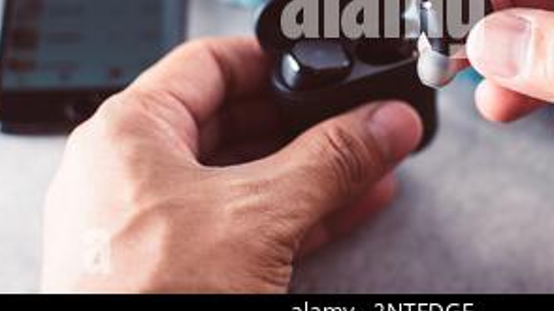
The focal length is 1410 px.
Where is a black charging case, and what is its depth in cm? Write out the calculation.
Location: (362, 53)
Endpoints: (259, 10), (434, 98)
Apparent span = sqrt((434 - 259)^2 + (98 - 10)^2) = 196 px
Real span: about 6.4 cm
Distance from the camera = focal length * real span / apparent span = 1410 * 6.4 / 196 = 46.0 cm
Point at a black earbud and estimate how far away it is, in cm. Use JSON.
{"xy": [449, 25], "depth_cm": 42.1}
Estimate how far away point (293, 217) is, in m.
0.424
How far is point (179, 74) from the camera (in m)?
0.466
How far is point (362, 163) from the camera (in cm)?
44.8
